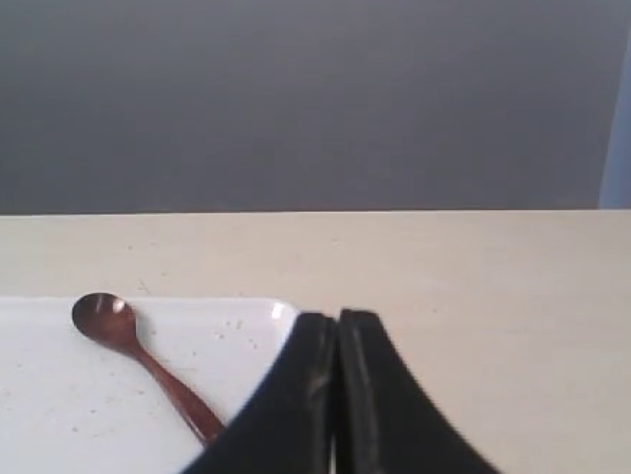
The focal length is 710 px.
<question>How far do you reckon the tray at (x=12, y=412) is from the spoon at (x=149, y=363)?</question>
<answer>Around 9 centimeters, point to point.</answer>
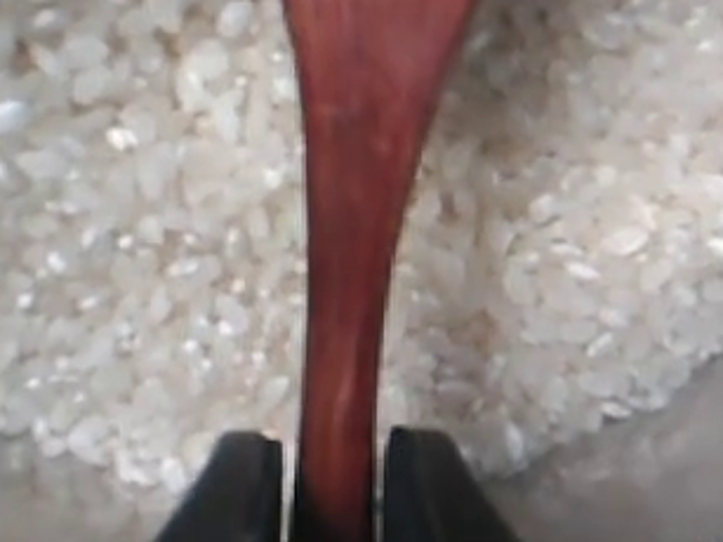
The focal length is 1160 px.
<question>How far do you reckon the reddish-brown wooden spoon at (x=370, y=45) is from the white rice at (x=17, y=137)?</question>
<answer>Around 5 centimeters, point to point.</answer>
